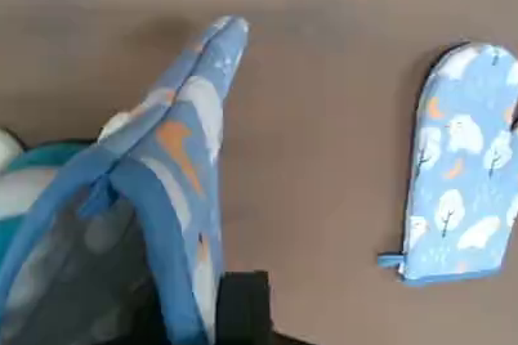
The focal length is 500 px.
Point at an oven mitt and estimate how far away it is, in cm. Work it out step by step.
Position in the image: (477, 162)
Opposite edges: (417, 284), (512, 57)
Span in pixels = √((512 − 417)² + (284 − 57)²) = 246 px
Actual span ≈ 25.6 cm
Depth = focal length × actual span ÷ span in pixels = 500 × 25.6 ÷ 246 = 52.0 cm
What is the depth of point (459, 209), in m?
0.520
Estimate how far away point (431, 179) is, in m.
0.495
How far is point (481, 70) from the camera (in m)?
0.463
